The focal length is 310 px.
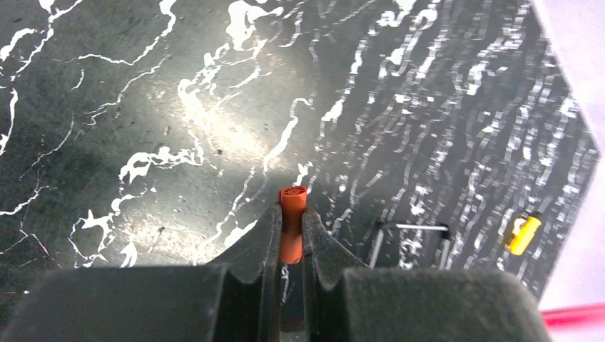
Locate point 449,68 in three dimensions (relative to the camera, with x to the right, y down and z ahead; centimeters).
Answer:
(20.3, -14.1, 40.6)

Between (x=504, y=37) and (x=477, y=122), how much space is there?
0.14m

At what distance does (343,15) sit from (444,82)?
179mm

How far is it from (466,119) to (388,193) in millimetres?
176

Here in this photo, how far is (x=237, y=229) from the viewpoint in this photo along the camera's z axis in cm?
29.1

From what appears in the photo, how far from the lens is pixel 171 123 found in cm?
24.7

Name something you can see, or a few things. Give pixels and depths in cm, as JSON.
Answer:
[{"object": "orange-red cap", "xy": [292, 221], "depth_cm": 13.2}]

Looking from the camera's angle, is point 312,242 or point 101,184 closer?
point 312,242

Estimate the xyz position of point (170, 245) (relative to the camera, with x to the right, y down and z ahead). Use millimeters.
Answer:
(-107, 61, 262)

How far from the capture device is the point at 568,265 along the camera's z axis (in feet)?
2.31

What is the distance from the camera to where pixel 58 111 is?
20.9cm

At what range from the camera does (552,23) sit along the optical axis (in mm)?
500

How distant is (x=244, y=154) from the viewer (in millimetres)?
282

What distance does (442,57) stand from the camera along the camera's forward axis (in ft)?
1.30

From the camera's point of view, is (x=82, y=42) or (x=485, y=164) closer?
(x=82, y=42)

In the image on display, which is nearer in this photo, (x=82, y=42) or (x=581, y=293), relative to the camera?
(x=82, y=42)

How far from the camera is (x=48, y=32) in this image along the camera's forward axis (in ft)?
0.66

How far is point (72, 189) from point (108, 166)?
0.093ft
